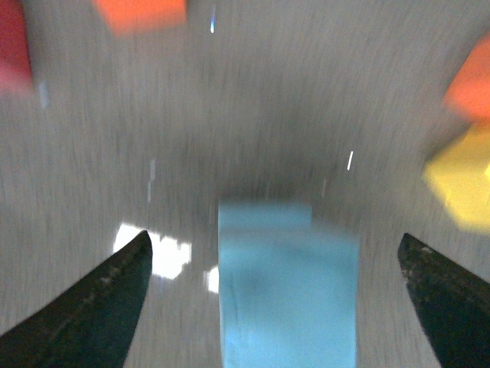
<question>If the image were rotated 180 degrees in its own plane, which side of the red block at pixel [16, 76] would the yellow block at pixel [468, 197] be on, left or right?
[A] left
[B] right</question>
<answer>A</answer>
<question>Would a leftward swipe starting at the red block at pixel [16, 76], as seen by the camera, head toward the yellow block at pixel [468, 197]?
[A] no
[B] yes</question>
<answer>A</answer>
